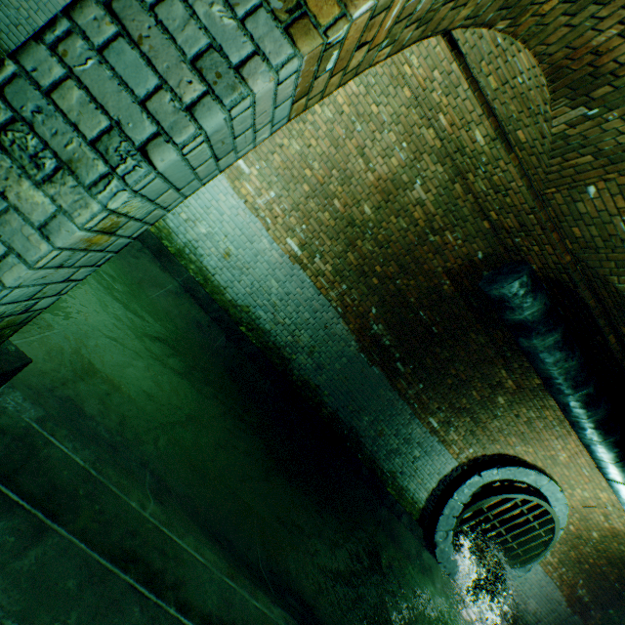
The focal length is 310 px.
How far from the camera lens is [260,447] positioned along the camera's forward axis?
4777mm

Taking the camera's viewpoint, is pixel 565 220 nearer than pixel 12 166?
No

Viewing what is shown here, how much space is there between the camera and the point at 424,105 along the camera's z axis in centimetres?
404

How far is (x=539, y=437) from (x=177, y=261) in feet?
27.8

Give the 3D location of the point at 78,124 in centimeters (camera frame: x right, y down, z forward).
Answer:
(-66, -53, 88)

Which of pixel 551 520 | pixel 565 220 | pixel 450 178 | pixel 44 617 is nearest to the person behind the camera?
pixel 44 617

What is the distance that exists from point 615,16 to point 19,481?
144 inches

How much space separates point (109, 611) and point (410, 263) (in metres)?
5.78

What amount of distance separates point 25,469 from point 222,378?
3.75m

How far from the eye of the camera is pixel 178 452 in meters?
2.82

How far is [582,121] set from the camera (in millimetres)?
2604

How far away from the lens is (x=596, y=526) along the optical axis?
308 inches

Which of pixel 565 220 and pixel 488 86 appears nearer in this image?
pixel 488 86

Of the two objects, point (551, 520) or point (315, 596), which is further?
point (551, 520)

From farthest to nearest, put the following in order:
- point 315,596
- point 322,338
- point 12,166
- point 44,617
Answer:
point 322,338 → point 315,596 → point 44,617 → point 12,166

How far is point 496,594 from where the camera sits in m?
8.33

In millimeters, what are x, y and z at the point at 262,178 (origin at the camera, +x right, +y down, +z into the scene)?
(-904, -2414, 5617)

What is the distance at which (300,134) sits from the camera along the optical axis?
5.35m

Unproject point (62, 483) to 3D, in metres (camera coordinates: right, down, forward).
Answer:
(-1.12, 0.77, 1.40)

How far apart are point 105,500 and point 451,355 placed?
253 inches

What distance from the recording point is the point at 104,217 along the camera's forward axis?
3.16 feet

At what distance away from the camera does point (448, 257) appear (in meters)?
5.54

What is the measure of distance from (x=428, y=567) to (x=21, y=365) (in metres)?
8.90
